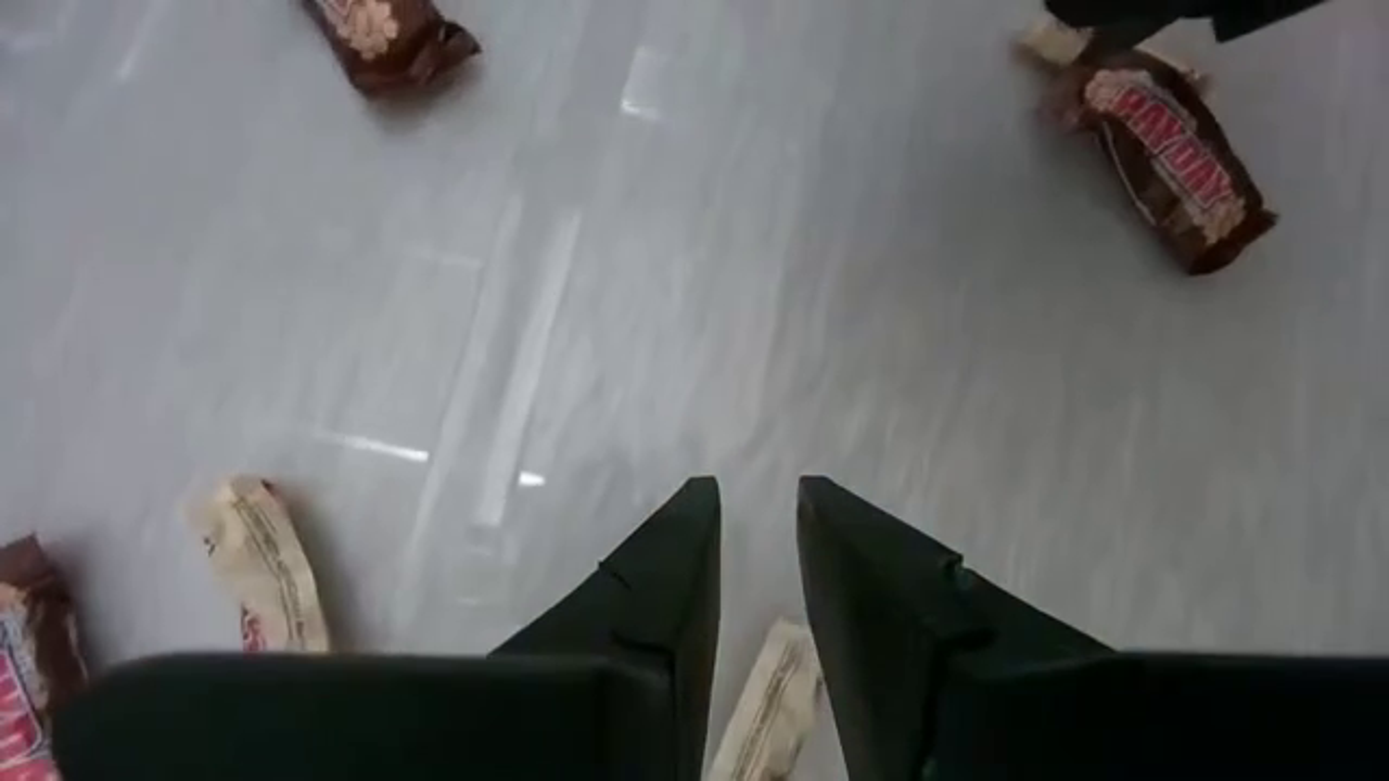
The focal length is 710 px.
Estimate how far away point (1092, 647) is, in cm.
6.1
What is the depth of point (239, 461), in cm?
21.2
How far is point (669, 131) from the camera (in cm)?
25.0
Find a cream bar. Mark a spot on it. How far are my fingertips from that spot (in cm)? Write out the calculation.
Where the fingertips would meet: pixel (765, 521), depth ≈ 11.0 cm
Cream bar: pixel (765, 695), depth ≈ 20.5 cm
Ahead = object depth − fingertip depth = 20.5 − 11.0 = 9.5 cm
Right of the fingertips ≈ 0.9 cm
Down from the fingertips ≈ 6.8 cm
Total distance = √(ahead² + right² + down²) = √(9.5² + 0.9² + 6.8²) = 11.7 cm
